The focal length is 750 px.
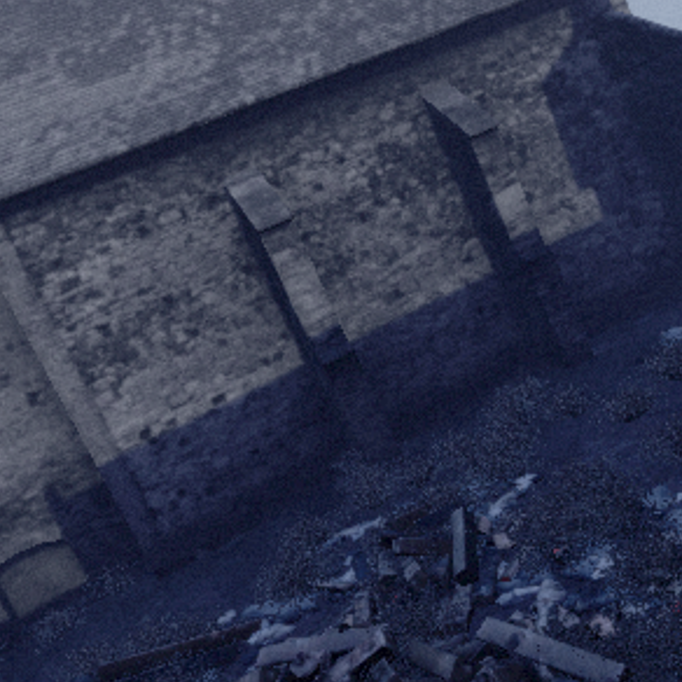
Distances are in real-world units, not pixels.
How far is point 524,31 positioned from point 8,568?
14.4 metres

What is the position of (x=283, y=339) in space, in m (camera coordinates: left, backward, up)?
(1.02, -13.95, 0.01)

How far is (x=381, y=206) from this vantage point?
569 inches

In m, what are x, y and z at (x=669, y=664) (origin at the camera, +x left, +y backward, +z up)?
(-2.31, -5.07, -2.27)

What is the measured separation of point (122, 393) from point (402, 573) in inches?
265

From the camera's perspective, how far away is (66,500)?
1371cm

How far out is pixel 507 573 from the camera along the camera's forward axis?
7660mm

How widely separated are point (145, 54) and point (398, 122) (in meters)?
4.88

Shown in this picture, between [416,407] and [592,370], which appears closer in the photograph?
[592,370]

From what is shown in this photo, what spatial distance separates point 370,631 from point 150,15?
41.0ft

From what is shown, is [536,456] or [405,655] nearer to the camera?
[405,655]

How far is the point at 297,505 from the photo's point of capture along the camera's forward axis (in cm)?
1384

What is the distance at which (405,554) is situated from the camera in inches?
329

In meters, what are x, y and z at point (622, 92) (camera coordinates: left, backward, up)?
(-6.10, -15.82, 5.35)

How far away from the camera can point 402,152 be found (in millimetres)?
14565

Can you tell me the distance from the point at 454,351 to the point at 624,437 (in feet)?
17.3

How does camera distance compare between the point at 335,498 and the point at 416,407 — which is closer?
the point at 335,498

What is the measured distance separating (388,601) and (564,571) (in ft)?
6.77

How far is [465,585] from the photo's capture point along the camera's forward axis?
25.5 ft

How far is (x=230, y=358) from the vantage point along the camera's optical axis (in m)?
13.7

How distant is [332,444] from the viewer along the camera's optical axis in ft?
46.5

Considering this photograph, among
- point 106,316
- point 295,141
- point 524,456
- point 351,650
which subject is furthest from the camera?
point 295,141

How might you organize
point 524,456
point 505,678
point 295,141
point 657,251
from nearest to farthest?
point 505,678
point 524,456
point 295,141
point 657,251
